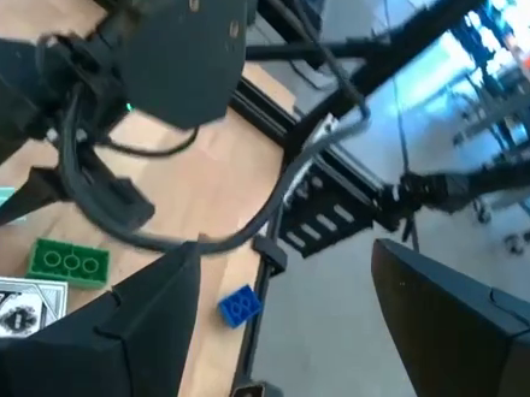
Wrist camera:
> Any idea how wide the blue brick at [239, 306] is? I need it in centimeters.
Just about 3.1 cm.
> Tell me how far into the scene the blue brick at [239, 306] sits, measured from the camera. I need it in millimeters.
About 425 mm from the camera.
